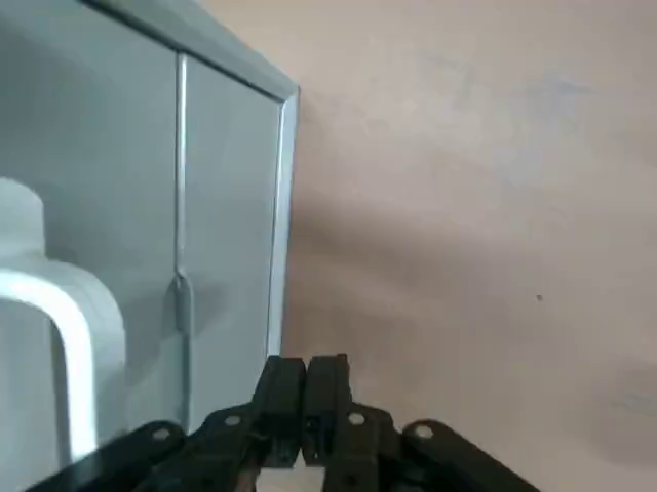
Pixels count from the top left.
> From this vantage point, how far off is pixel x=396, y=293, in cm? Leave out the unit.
34.4
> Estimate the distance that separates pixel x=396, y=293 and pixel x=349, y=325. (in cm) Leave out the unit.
5.2
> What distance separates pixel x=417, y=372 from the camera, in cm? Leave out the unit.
35.6
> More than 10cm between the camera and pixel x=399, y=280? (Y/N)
Y
